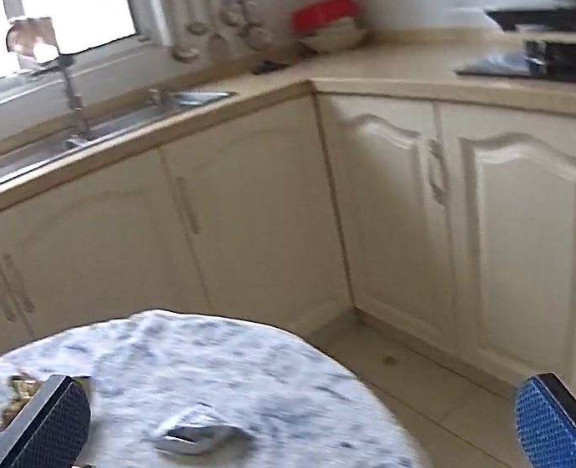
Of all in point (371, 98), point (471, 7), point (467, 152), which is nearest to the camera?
point (467, 152)

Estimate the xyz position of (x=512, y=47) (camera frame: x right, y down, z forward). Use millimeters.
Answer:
(599, -497, 1219)

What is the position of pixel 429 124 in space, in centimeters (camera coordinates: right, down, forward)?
(29.3, -22.7, 102.6)

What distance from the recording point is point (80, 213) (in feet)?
3.425

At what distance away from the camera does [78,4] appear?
1.533 meters

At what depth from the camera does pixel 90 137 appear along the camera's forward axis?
127.8cm

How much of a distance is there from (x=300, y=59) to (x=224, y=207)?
0.751 meters

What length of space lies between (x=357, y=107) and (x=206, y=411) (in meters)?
0.928

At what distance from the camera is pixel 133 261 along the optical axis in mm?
1140

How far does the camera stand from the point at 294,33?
1839 millimetres

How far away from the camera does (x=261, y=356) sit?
1.490 feet

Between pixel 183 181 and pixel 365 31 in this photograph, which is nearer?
pixel 183 181

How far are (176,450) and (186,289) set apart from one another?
88.2 cm

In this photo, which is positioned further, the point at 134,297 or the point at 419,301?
the point at 419,301

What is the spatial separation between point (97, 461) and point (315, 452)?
178 millimetres

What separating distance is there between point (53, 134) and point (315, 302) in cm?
94.1

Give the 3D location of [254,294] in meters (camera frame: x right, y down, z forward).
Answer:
(-0.089, 0.158, 1.350)

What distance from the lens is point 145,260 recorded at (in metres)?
1.155

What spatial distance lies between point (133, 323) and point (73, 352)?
77mm

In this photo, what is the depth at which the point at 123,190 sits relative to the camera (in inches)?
42.80

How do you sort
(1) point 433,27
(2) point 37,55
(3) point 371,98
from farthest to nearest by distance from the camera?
(1) point 433,27 > (2) point 37,55 > (3) point 371,98

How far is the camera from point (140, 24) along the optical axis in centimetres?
164.4

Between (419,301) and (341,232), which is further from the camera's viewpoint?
(341,232)
